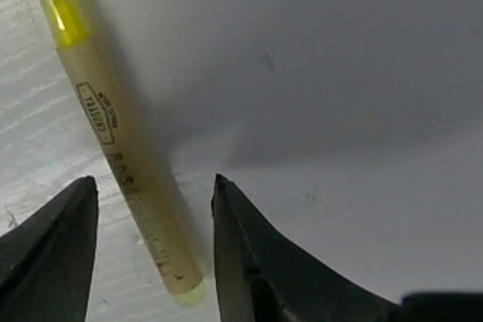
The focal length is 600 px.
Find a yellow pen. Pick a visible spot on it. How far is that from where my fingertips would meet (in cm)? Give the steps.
Where the fingertips would meet: at (152, 193), depth ≈ 14.9 cm
Yellow pen: at (147, 182), depth ≈ 15.7 cm
Forward = object depth − fingertip depth = 15.7 − 14.9 = 0.8 cm
Right of the fingertips ≈ -0.2 cm
Down from the fingertips ≈ -0.2 cm
Straight-line distance = √(forward² + right² + down²) = √(0.8² + (-0.2)² + (-0.2)²) = 0.8 cm
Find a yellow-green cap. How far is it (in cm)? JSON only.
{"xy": [68, 24], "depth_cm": 14.2}
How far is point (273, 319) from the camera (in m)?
0.069
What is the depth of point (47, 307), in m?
0.098
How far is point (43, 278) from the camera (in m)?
0.094
